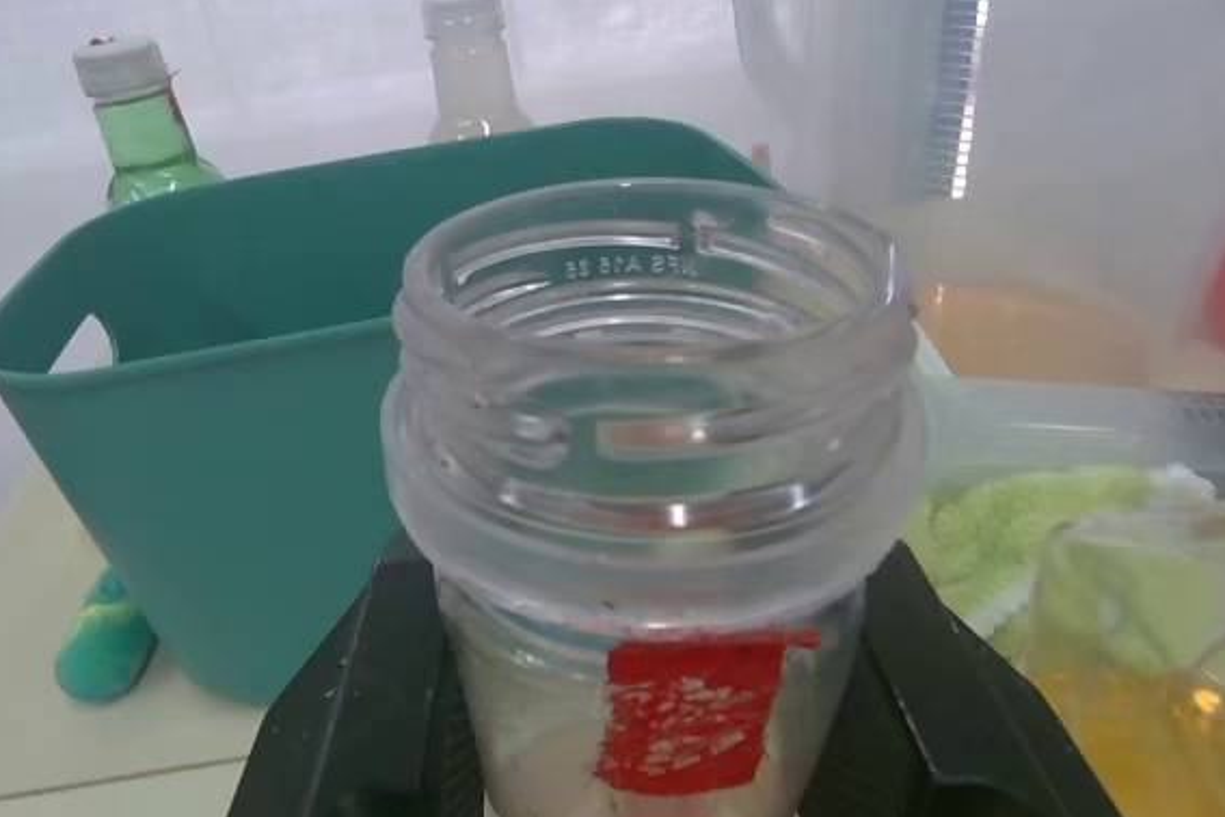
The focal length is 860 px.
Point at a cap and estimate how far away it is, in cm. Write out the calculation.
Pixel: (119, 70)
Edge pixels: (79, 71), (165, 66)
Apparent span = sqrt((165 - 79)**2 + (71 - 66)**2) = 86 px
True span ~ 3.9 cm
Distance from the camera = focal length * true span / apparent span = 860 * 3.9 / 86 = 39.0 cm
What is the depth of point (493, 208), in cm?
7.8
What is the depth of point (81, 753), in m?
0.317
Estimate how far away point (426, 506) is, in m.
0.066
